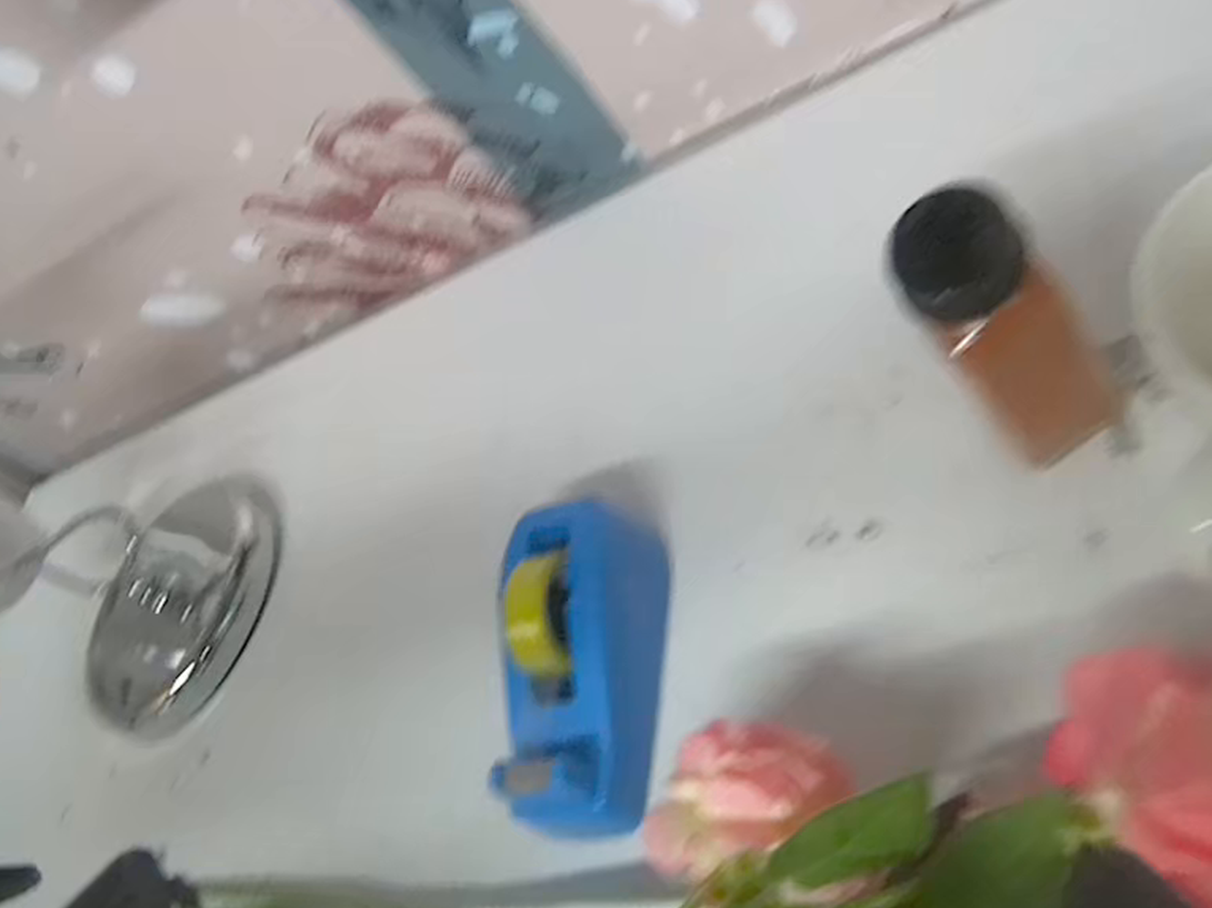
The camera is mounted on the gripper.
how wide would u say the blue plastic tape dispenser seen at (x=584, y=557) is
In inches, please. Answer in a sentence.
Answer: A gripper closing on the blue plastic tape dispenser seen at (x=584, y=557) needs an opening of about 2.5 inches.
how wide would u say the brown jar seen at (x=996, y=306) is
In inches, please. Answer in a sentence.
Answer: A gripper closing on the brown jar seen at (x=996, y=306) needs an opening of about 1.6 inches.
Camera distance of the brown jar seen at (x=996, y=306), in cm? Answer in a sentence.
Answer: In camera coordinates, the brown jar seen at (x=996, y=306) has a depth of 32.8 centimeters.
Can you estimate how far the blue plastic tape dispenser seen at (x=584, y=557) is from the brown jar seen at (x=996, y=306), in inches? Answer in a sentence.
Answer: The actual distance between the brown jar seen at (x=996, y=306) and the blue plastic tape dispenser seen at (x=584, y=557) is close to 7.6 inches.
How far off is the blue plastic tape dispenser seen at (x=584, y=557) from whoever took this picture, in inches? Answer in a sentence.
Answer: The depth of the blue plastic tape dispenser seen at (x=584, y=557) is 17.1 inches.
